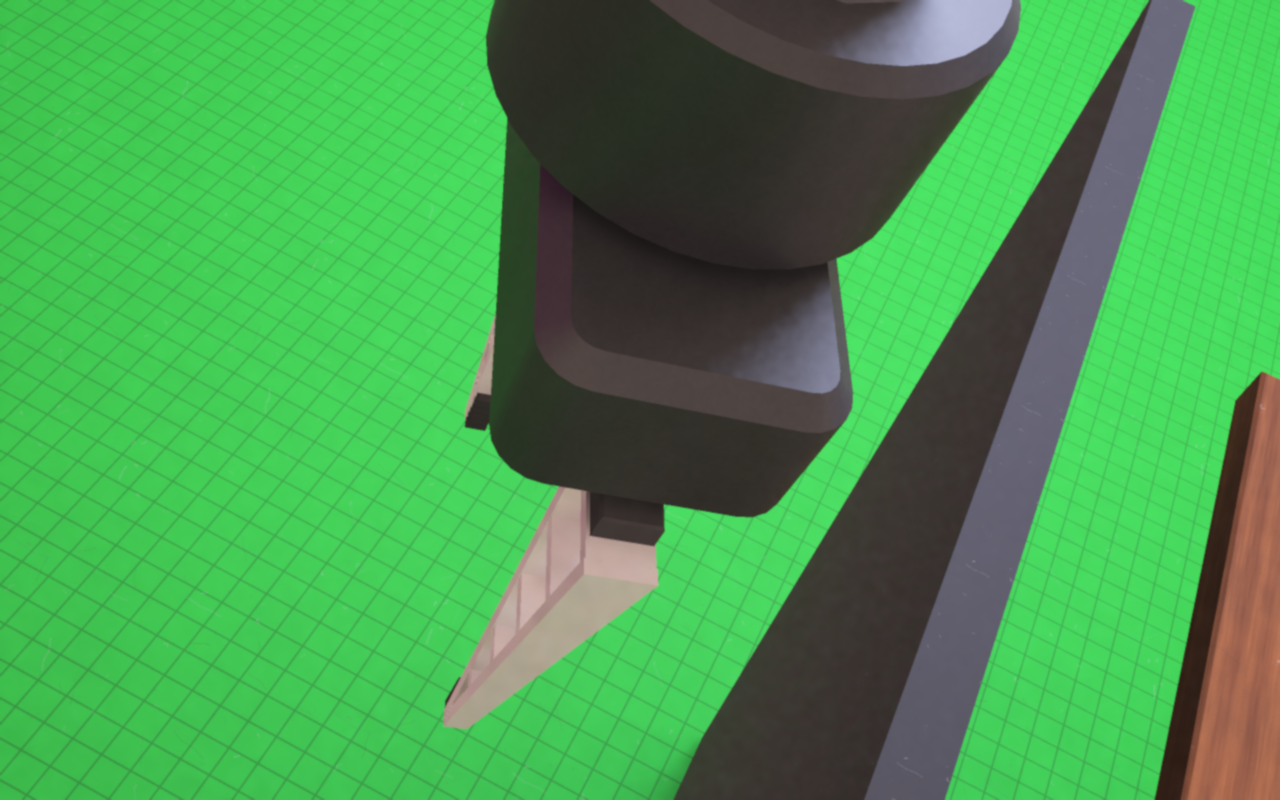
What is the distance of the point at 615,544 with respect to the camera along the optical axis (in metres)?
0.227

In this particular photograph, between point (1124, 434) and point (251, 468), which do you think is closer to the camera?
point (251, 468)

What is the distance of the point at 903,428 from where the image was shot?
0.821m

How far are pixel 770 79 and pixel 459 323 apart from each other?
4.471ft

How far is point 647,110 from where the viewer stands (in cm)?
19.0

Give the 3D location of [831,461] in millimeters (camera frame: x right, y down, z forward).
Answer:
(206, 66, 1526)

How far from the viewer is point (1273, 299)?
6.138ft

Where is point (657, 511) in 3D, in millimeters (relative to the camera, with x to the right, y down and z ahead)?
(3, 18, 226)

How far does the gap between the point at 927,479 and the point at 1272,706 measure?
19.7 cm

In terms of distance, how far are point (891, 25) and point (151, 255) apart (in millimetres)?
1412

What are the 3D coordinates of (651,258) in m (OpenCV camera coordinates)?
(0.002, -0.021, 0.209)

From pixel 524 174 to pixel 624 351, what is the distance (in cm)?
4.7

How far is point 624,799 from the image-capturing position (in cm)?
123.6

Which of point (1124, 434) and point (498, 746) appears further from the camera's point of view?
point (1124, 434)

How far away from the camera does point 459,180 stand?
65.39 inches

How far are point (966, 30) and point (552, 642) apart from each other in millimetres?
130

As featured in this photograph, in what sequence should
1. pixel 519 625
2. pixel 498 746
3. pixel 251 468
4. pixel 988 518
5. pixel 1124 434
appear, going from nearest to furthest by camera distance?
pixel 519 625
pixel 988 518
pixel 498 746
pixel 251 468
pixel 1124 434

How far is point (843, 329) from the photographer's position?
0.720 feet

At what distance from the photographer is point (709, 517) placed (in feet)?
4.736

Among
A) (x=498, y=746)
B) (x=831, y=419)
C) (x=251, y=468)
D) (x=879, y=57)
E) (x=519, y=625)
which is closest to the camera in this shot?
(x=879, y=57)

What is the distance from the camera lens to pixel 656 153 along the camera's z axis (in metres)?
0.195

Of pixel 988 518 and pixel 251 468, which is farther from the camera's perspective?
pixel 251 468

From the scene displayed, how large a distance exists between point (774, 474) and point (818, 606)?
58.7cm
